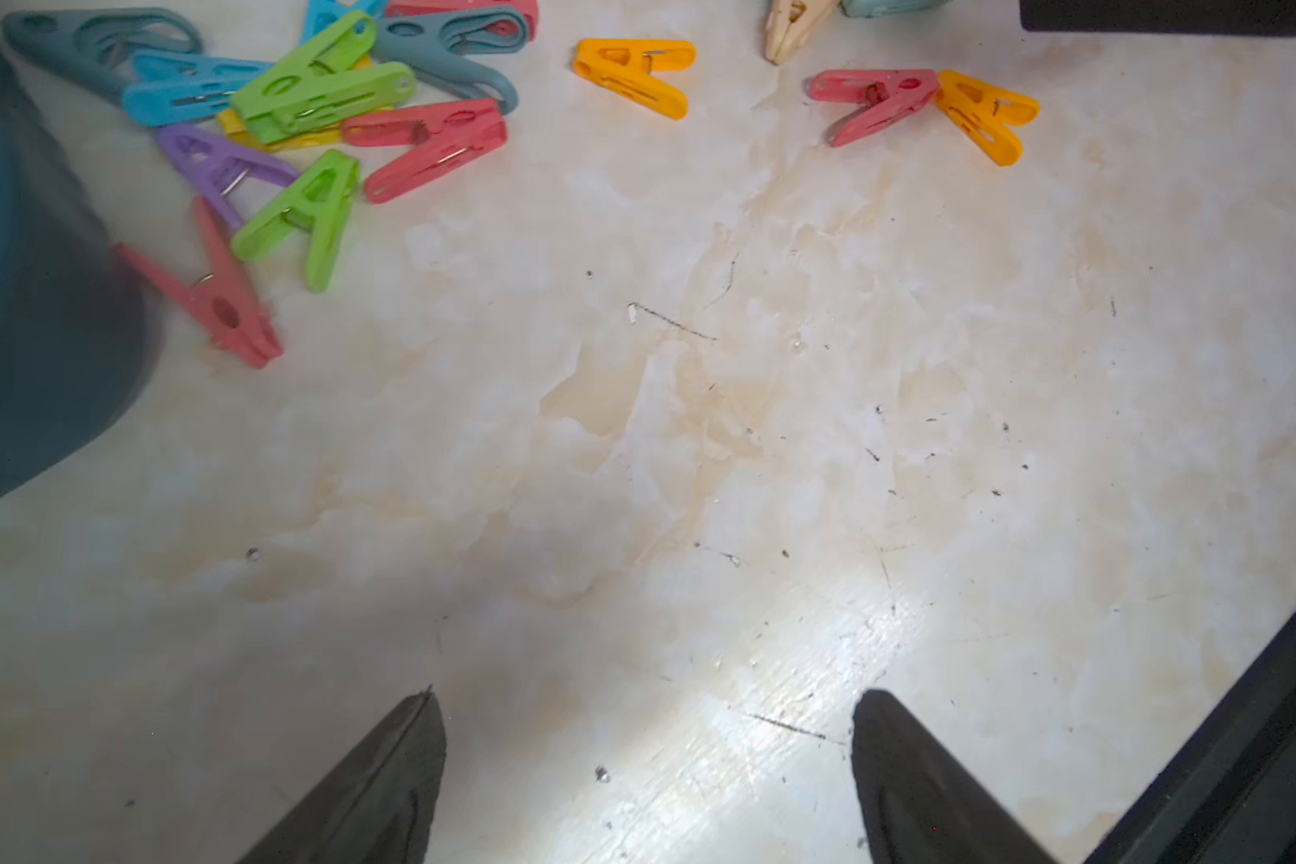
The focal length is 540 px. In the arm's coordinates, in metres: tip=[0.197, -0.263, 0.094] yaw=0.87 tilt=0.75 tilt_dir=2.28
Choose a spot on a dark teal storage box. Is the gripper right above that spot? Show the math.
Dark teal storage box: pixel (10, 389)
Going straight down, the gripper lands at: (598, 666)
Offset right in the image ≈ -0.141 m
Offset up in the image ≈ 0.065 m
Image right, in the arm's axes = (cos(yaw), sin(yaw)) = (cos(0.87), sin(0.87)) = (0.645, 0.764)
Image up, in the arm's axes = (-sin(yaw), cos(yaw)) = (-0.764, 0.645)
Move = offset right * image right + offset up * image up = -0.141 * (0.645, 0.764) + 0.065 * (-0.764, 0.645) = (-0.141, -0.066) m
Goal = tip + move = (0.197, -0.263) + (-0.141, -0.066) = (0.056, -0.329) m
Distance to move = sqrt((-0.141)^2 + (-0.066)^2) = 0.156 m
Lined up (within 0.02 m)? 0.156 >= 0.02, so no
